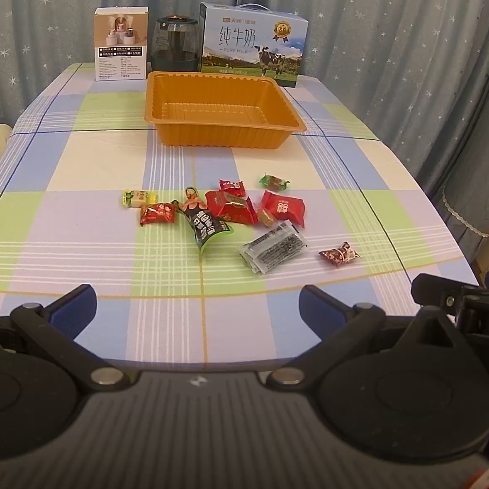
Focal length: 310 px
What's the minimum gripper opening that fits around the black-and-white packet at column 273, row 248 (metres)? Reply in plain English.
Answer: About 0.042 meters across.
How do the dark jar and the dark pouch compare, which is closer to the camera? Reply in plain English.
Answer: Going with the dark pouch.
Of the white carton and the green candy at column 273, row 182, which lies nearer to the camera? Reply in plain English.
Answer: That would be the green candy.
please estimate depth for the red packet at column 283, row 207
(in metres) Reply in plain English.
Answer: 0.402 meters from the camera.
How far is the milk box from where the picture was taken (metres)? Reply in plain English.
Answer: The camera is 0.705 meters from the milk box.
